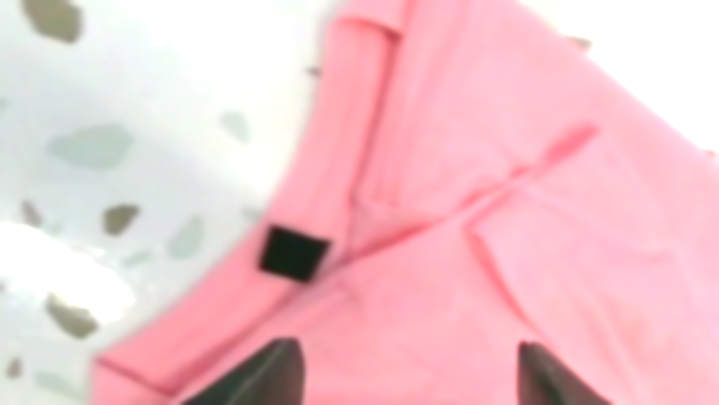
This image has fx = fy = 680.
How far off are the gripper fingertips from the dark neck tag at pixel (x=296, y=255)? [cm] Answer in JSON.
{"estimate_cm": 9.3}
